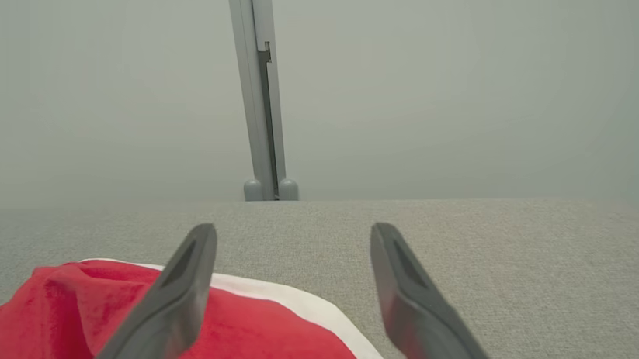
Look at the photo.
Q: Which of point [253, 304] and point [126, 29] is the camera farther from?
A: Point [126, 29]
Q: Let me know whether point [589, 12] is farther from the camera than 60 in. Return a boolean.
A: False
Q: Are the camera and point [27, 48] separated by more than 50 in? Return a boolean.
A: False
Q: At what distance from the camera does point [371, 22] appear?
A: 25.5 in
